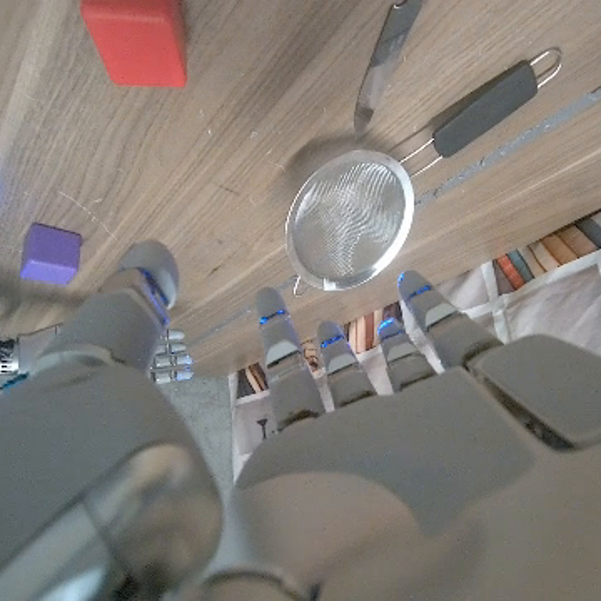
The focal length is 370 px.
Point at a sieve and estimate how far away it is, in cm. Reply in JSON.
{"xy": [351, 207], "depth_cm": 38.5}
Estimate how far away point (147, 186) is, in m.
0.355
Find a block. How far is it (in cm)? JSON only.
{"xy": [50, 244], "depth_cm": 38.0}
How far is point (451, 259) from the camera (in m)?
0.619
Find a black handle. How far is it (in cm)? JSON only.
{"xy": [503, 94], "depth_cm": 30.4}
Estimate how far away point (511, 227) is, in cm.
55.2
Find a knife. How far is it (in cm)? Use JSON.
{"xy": [369, 92], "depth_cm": 29.5}
